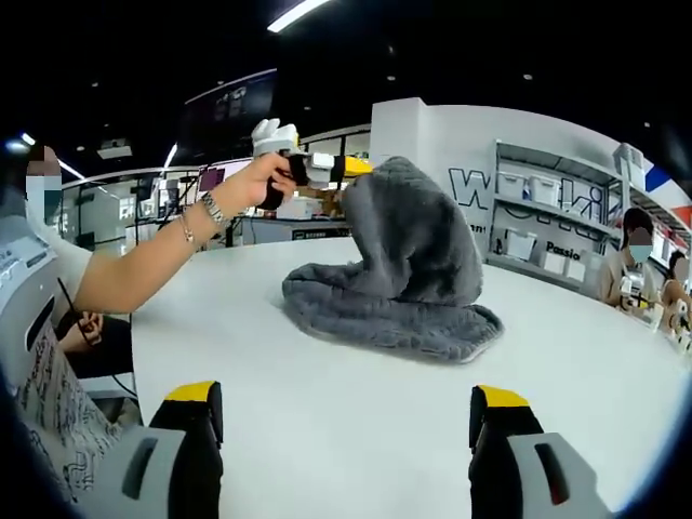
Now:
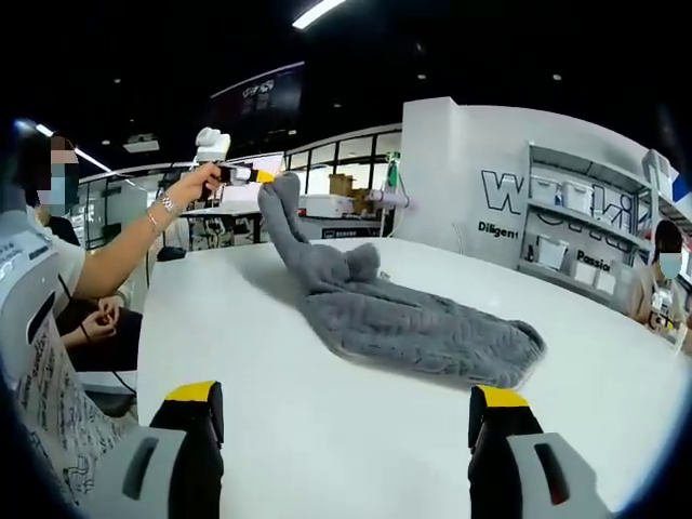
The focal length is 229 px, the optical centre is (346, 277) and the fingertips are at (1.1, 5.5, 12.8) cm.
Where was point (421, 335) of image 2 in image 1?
[382, 319]
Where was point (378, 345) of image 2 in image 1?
[341, 325]
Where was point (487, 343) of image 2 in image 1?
[443, 324]
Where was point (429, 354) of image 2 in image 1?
[384, 330]
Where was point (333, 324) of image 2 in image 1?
[304, 309]
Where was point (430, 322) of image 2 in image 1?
[390, 307]
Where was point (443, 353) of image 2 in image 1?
[397, 330]
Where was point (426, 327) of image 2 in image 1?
[386, 311]
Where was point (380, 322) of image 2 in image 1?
[345, 308]
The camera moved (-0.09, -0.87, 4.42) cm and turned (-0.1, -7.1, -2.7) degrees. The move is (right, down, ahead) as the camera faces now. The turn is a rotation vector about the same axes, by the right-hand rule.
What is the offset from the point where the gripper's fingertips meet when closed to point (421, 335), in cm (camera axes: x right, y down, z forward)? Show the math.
Match in image 1: (382, 319)
Lens distortion: too large to triangulate
Depth ≈ 27.5 cm
Right of the camera ≈ 9.6 cm
Down from the camera ≈ 7.5 cm
From the fingertips = (right, down, depth) - fingertips = (9.6, 7.5, 27.5) - (1.1, 5.5, 12.8) = (8.5, 2.0, 14.7) cm
Would the fingertips close on that exact spot? no
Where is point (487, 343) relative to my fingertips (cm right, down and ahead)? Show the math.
Match in image 1: (443, 324)
Lens distortion: too large to triangulate
Depth ≈ 26.1 cm
Right of the camera ≈ 19.3 cm
Down from the camera ≈ 9.0 cm
From the fingertips = (right, down, depth) - fingertips = (19.3, 9.0, 26.1) - (1.1, 5.5, 12.8) = (18.2, 3.5, 13.3) cm
Would the fingertips close on that exact spot? no
